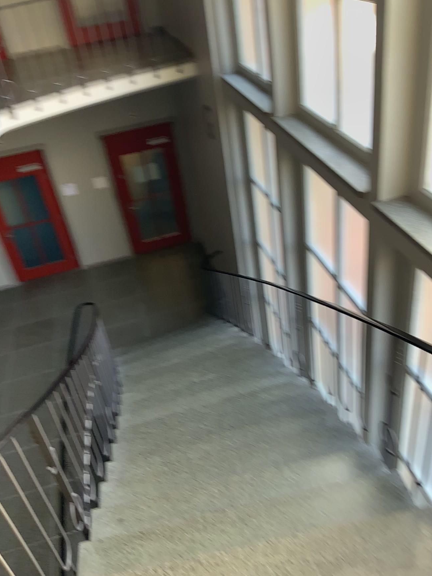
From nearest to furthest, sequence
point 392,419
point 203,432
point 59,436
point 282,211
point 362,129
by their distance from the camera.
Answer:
1. point 59,436
2. point 392,419
3. point 362,129
4. point 203,432
5. point 282,211

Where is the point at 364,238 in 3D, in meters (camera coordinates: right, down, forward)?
(1.03, -0.34, 3.63)

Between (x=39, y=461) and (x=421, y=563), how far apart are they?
5.24 feet

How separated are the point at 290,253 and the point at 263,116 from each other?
1279 mm

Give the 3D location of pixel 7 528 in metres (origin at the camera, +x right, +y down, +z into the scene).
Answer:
(-0.72, 0.83, 1.85)

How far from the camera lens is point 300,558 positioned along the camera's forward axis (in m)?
2.20

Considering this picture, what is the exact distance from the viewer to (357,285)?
3928mm

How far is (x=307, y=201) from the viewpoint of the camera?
4.48 m

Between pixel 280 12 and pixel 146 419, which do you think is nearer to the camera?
pixel 280 12

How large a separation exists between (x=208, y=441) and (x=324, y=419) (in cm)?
82

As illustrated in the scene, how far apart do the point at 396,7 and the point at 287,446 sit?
247cm

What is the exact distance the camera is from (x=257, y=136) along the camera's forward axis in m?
4.87

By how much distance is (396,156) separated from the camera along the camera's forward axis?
8.61ft

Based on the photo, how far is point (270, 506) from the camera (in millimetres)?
2640

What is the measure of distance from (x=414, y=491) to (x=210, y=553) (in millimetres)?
978

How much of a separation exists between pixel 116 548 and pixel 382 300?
1.94 metres

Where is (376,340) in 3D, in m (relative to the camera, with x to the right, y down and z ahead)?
(1.01, 0.33, 3.31)

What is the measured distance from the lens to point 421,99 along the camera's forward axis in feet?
7.98

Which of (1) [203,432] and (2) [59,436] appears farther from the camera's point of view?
(1) [203,432]

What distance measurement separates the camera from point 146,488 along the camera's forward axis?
3096 millimetres

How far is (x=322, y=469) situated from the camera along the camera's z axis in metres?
2.92

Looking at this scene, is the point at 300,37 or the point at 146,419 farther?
the point at 146,419

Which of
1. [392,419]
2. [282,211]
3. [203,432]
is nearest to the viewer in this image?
[392,419]
